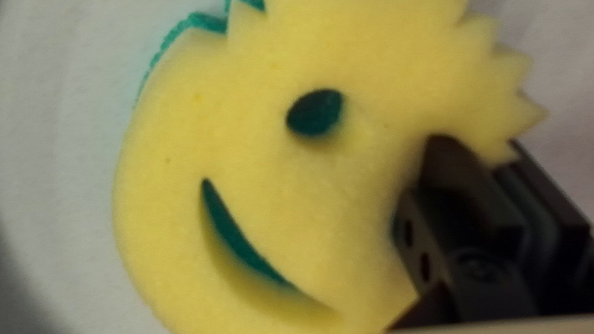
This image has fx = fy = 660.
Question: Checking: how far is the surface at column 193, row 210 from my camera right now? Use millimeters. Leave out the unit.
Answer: 146

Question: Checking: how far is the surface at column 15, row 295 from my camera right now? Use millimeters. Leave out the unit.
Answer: 190

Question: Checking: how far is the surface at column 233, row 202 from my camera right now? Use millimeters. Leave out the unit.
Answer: 147

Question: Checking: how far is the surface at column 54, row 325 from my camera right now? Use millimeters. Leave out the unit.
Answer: 201

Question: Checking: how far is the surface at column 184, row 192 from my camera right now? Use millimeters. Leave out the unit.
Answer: 144

